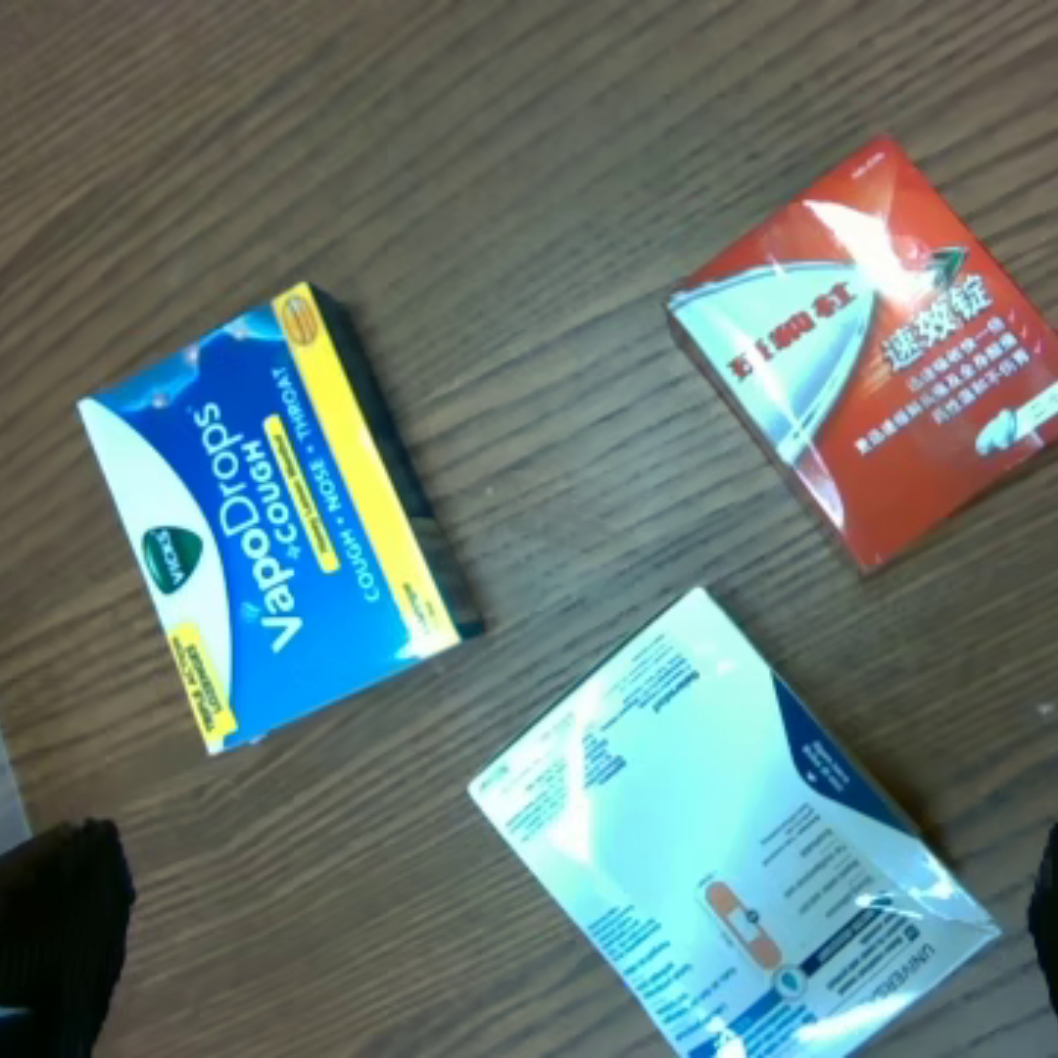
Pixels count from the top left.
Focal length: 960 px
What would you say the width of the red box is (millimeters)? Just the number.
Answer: 70
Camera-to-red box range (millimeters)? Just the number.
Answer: 236
